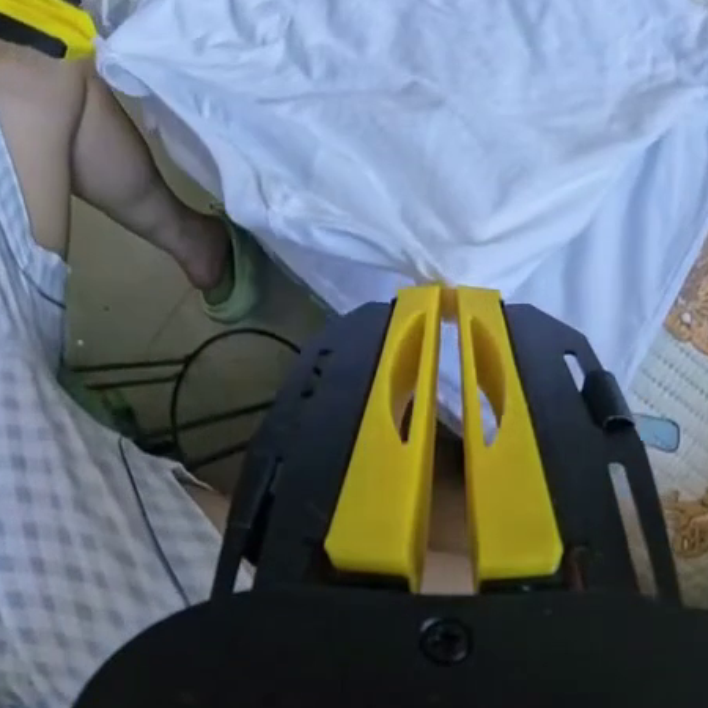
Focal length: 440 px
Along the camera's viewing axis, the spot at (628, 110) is 8.0 in out.
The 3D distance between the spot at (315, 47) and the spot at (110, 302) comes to 36.4 in.
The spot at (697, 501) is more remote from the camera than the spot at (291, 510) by 5.5 in.
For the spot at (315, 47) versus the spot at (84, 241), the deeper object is the spot at (84, 241).
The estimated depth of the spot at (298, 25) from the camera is 11.0 in.
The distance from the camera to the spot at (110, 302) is 39.5 in.
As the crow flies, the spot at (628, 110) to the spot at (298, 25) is 9.8 in.
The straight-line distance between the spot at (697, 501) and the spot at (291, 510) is 10.5 in.
